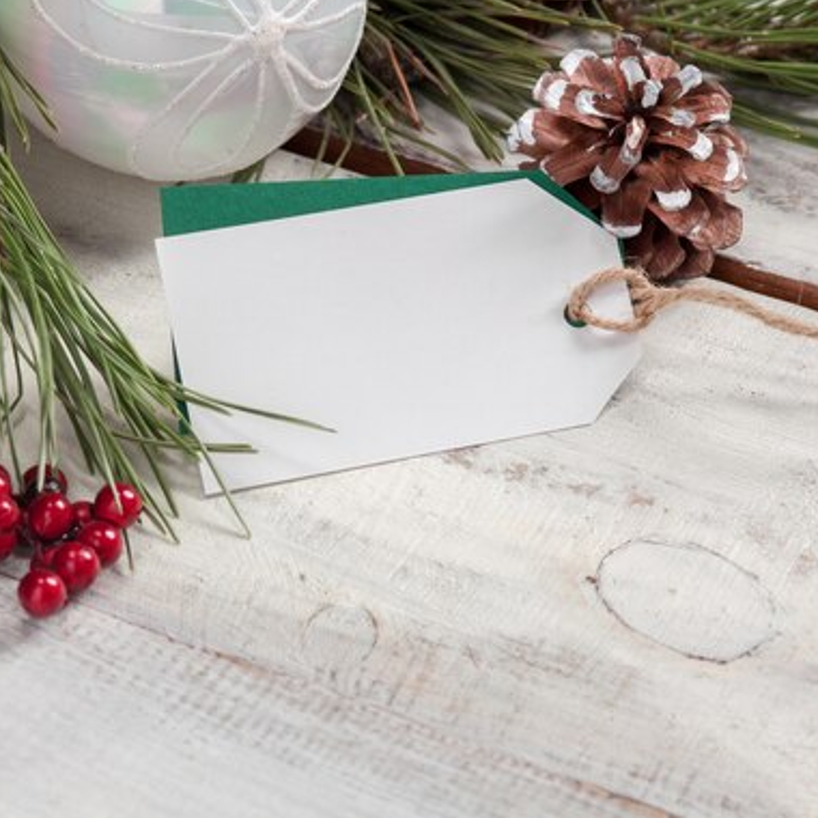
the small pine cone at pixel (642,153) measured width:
52 mm
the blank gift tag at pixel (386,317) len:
91 mm
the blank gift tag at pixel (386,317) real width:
55 mm
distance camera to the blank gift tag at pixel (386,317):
485 mm
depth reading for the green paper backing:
478 mm
